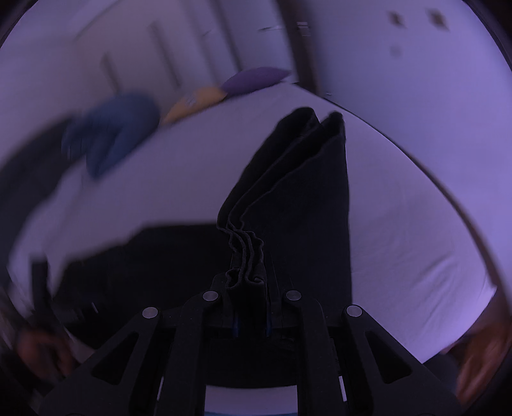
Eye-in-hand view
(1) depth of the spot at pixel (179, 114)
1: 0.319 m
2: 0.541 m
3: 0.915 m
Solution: 3
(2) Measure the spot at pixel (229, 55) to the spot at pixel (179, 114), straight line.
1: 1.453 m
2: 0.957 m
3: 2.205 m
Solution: 3
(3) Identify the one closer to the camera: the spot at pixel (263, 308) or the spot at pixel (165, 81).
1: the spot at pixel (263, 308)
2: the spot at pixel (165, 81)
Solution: 1
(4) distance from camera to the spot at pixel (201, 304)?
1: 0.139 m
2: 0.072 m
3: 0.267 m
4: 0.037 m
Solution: 2
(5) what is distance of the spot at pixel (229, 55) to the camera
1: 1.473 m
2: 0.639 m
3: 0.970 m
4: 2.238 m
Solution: 4
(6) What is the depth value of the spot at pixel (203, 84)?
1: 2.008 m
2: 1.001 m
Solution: 1
